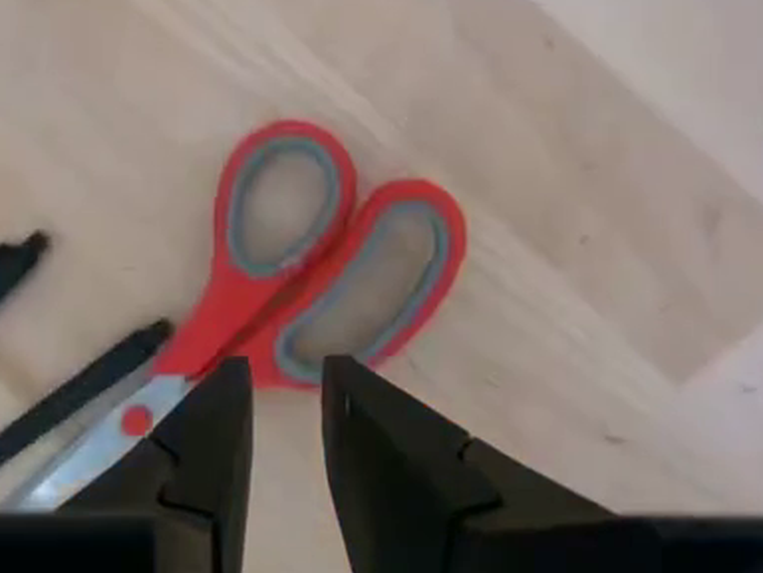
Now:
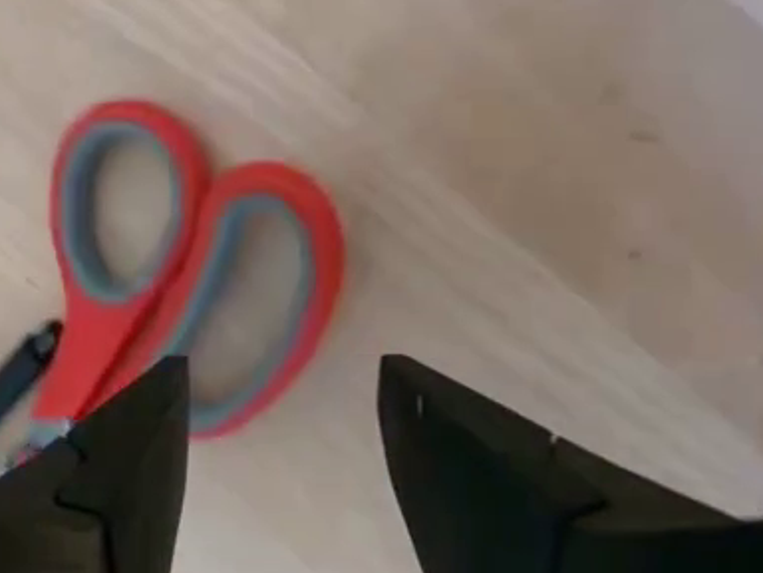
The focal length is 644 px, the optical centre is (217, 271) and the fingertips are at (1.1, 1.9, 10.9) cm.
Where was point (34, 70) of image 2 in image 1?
[157, 102]
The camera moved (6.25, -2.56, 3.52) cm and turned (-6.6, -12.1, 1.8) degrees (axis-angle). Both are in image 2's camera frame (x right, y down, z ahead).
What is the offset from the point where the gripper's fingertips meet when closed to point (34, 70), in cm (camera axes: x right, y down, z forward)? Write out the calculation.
Same point in image 1: (157, 102)
Lens distortion: small
With the camera's turn undone = (157, 102) rotated by (6.6, 12.1, -1.8) degrees = (287, 19)
Disparity in x = 287 - 34 = 253 px
Pixels from centre = 287 - 217 = 70 px
Depth = (focal length × move right - pixels from centre × move ahead) / disparity = (644 × 6.25 - 70 × 3.52) / 253 = (4025 - 246.4) / 253 = 3778.6 / 253 = 14.9 cm
Right of the camera = (x - centre x) × depth / focal length = (34 - 217) × 14.9 / 644 = -4.2 cm
Down from the camera = (y - centre y) × depth / focal length = (70 - 271) × 14.9 / 644 = -4.7 cm
From the fingertips = (right, down, depth) - fingertips = (-4.2, -4.7, 14.9) - (1.1, 1.9, 10.9) = (-5.3, -6.6, 4.0) cm
Between the fingers? no
